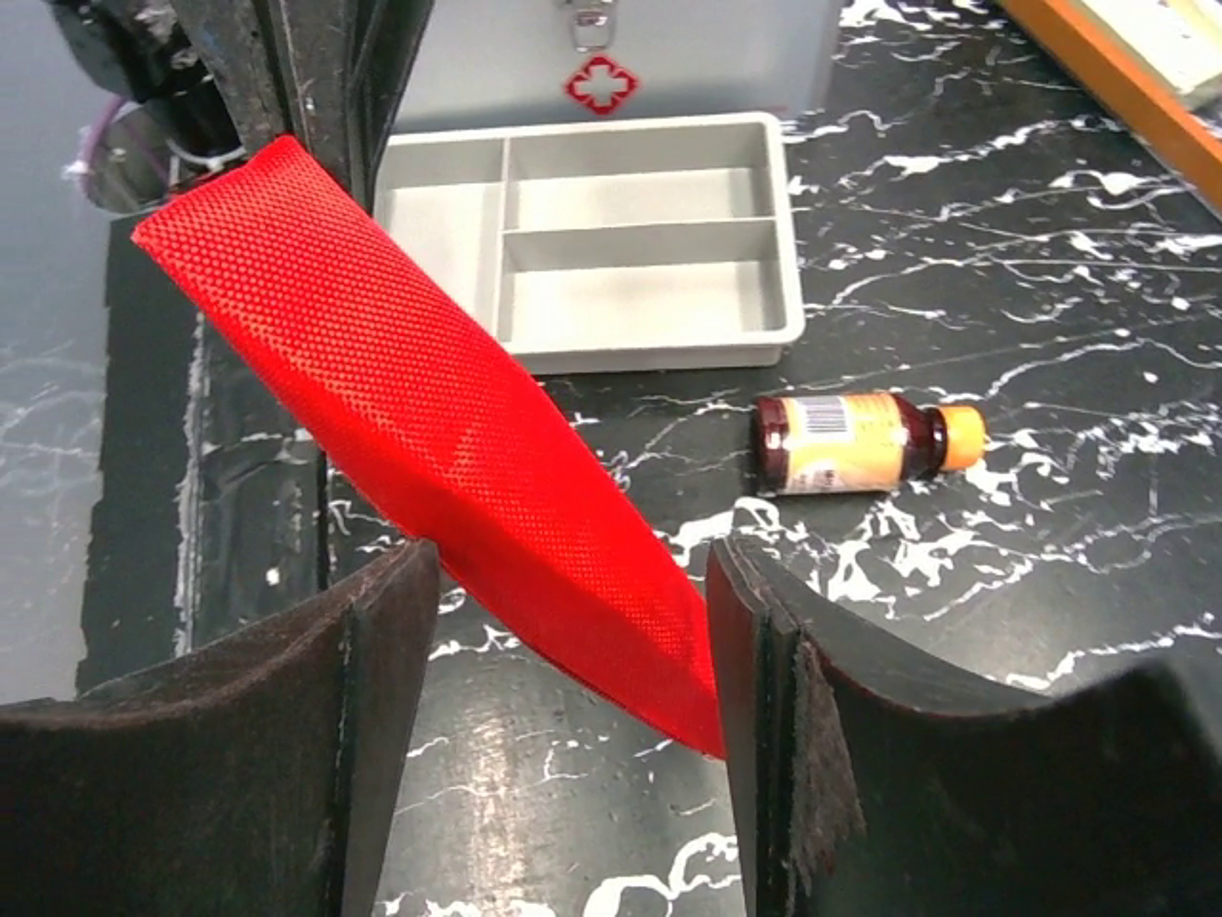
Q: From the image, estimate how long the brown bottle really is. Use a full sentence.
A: In the real world, the longest dimension of the brown bottle is about 10.2 centimeters.
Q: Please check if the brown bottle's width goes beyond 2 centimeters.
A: yes
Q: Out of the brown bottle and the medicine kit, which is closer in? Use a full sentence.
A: Between the brown bottle and the medicine kit, the one more in the foreground is the brown bottle.
